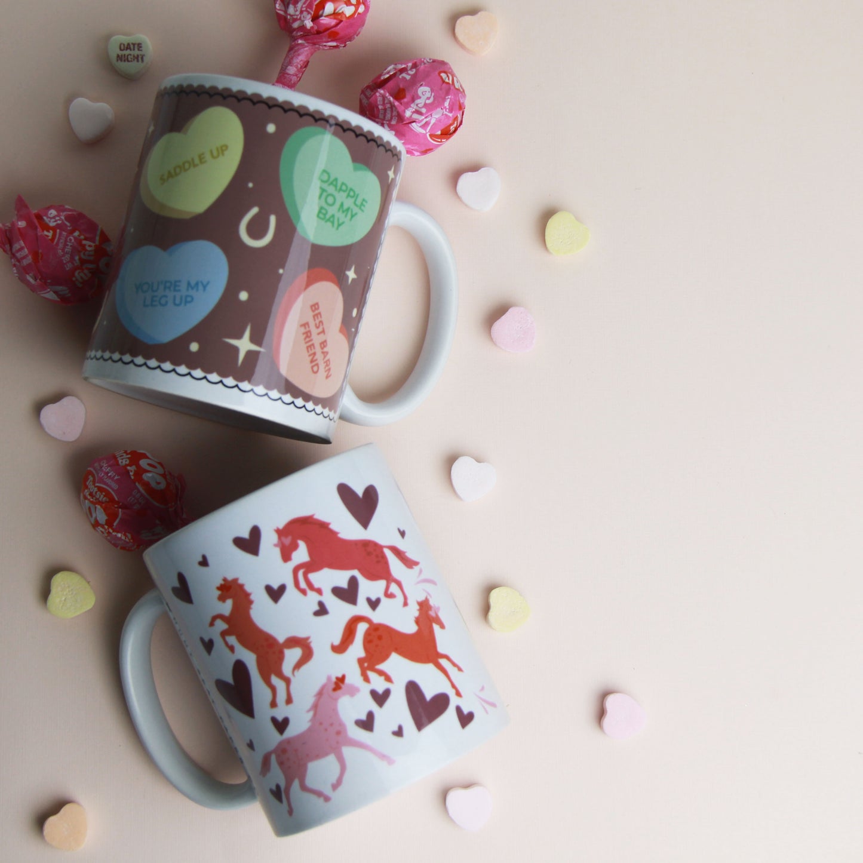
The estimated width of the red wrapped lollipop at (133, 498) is 3.0 cm.
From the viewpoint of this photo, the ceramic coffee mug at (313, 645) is 31.6 cm away.
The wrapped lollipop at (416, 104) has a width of 3.3 cm.
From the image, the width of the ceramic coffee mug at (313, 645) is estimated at 9.0 cm.
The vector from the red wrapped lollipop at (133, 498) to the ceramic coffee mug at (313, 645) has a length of 8.7 cm.
